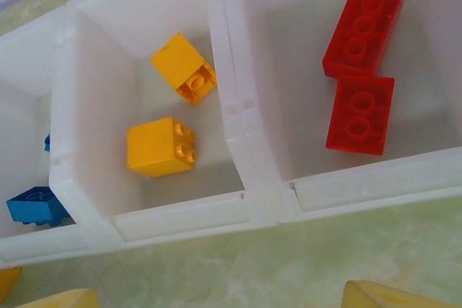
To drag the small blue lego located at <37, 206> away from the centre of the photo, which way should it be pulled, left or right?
Left

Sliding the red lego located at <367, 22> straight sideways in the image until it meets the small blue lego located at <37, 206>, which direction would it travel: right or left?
Left

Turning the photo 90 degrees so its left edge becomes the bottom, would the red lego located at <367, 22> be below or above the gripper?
Above

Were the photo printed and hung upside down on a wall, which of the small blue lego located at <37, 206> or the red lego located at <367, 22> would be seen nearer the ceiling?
The small blue lego

